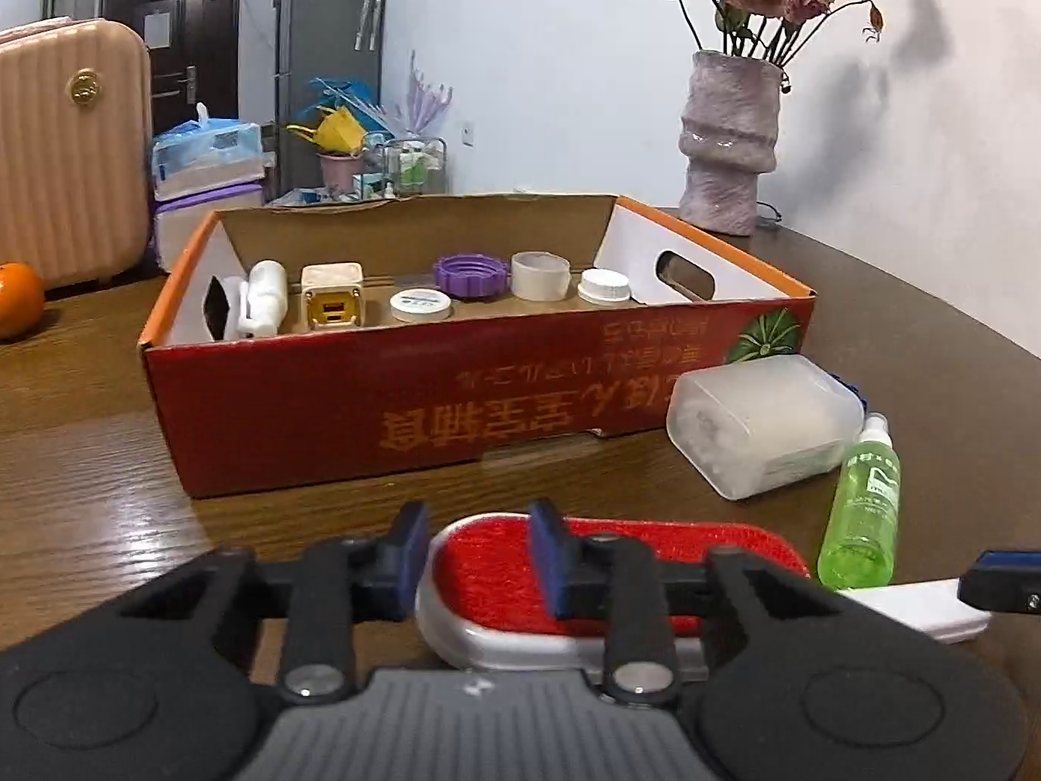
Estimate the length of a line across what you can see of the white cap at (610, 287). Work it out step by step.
True size ~ 4.0 cm
Edge pixels: (579, 283), (630, 290)
Apparent size = sqrt((630 - 579)**2 + (290 - 283)**2) = 51 px
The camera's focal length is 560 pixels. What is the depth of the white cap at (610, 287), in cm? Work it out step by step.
Depth = focal length * true size / apparent size = 560 * 4.0 / 51 = 43.9 cm
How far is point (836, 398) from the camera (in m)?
0.238
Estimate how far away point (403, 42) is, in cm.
232.6
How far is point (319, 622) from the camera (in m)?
0.073
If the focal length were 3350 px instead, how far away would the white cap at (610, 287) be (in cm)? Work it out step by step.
Depth = focal length * true size / apparent size = 3350 * 4.0 / 51 = 262.7 cm
